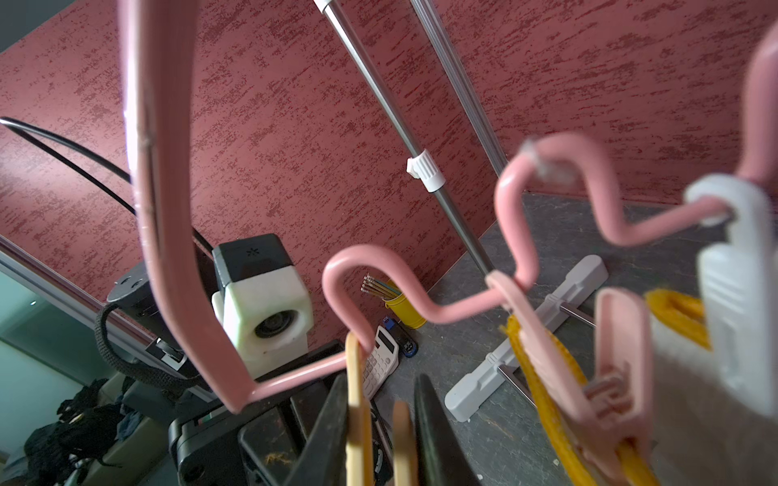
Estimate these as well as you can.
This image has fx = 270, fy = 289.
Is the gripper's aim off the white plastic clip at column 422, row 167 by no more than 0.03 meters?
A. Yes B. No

B

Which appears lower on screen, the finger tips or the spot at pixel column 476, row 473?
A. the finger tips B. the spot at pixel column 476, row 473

B

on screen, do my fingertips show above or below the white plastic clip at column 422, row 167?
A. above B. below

B

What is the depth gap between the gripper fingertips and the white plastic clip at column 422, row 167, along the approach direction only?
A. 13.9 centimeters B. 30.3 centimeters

B

